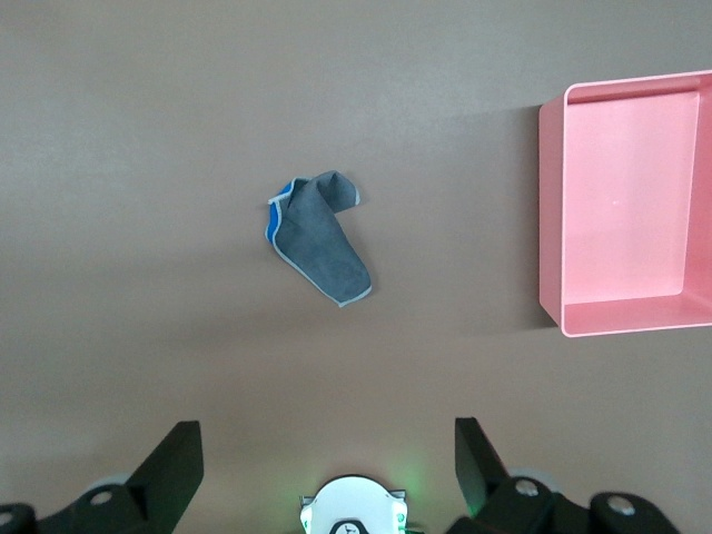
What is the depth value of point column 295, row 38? 59.1 centimetres.
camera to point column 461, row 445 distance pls 14.0 centimetres.
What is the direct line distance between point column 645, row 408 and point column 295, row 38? 79.5 centimetres.
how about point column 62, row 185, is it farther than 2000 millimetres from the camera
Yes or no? No.
